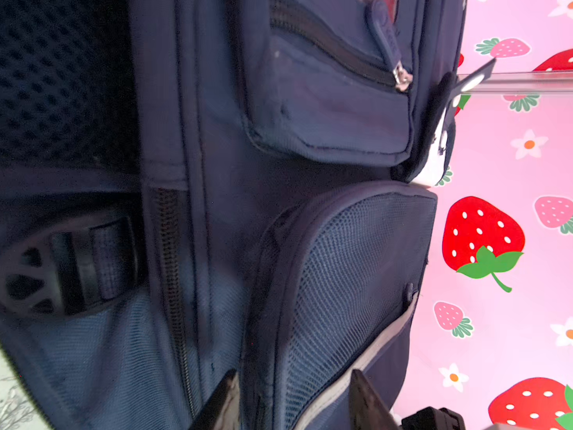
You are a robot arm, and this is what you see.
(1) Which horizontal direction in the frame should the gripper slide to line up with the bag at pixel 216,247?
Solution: left
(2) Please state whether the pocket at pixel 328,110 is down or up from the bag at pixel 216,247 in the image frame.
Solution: up
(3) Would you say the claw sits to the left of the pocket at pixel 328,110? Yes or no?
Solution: Yes.
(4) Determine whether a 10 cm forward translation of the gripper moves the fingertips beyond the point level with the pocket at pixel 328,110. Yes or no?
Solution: Yes.
